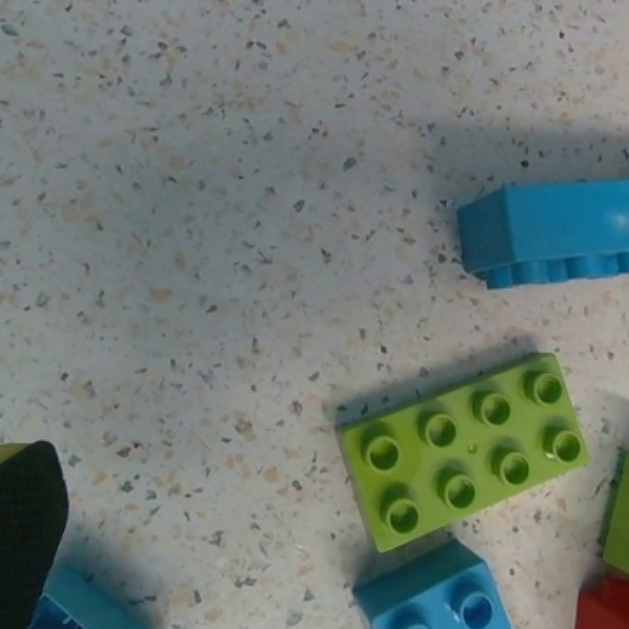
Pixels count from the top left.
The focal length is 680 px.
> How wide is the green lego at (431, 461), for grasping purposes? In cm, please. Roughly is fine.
3cm
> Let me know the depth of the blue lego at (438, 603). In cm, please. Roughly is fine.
16cm
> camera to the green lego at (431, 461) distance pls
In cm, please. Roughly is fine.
17cm
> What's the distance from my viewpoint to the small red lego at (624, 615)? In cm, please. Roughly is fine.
17cm
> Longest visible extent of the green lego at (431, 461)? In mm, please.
63mm
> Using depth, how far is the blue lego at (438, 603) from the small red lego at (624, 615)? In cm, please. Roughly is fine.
5cm
